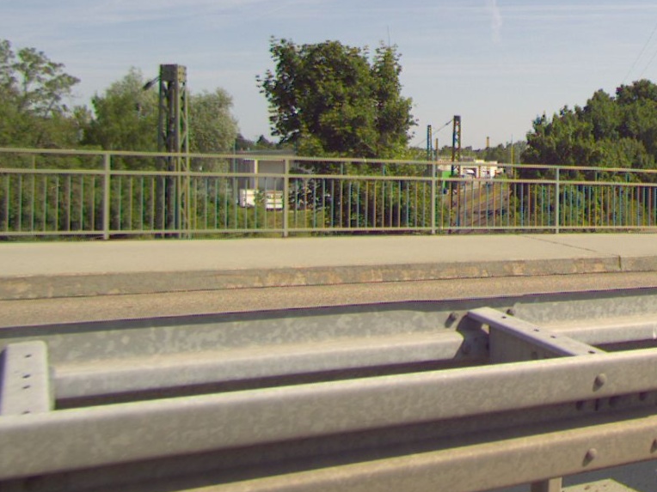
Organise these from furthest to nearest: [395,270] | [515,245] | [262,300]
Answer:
[515,245], [395,270], [262,300]

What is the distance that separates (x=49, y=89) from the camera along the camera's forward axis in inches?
2217

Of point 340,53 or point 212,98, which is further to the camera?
point 212,98

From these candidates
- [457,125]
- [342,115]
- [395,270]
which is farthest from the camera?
[457,125]

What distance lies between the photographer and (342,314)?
804 centimetres

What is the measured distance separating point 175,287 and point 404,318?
320 centimetres

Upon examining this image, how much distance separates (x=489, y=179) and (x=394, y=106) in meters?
3.94

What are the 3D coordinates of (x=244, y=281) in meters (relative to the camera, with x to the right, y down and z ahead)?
(-0.91, 0.38, 10.31)

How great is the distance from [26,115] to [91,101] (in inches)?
437

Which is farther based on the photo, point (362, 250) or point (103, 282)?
point (362, 250)

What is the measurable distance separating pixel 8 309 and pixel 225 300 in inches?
74.4

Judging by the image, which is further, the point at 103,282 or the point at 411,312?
the point at 103,282

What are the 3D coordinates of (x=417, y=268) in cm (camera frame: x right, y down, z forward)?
(115, 28, 1103)

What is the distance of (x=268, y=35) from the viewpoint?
62.6 ft

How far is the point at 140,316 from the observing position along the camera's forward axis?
810 centimetres

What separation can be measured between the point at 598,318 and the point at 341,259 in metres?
3.94

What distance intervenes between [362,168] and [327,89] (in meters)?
2.05

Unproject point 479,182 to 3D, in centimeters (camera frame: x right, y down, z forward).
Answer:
(260, -105, 1456)

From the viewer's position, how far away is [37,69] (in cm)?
5597

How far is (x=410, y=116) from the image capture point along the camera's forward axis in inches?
719

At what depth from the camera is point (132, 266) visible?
33.0 ft

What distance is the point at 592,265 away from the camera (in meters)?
11.9

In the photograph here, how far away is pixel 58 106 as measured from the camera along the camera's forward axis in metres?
62.8
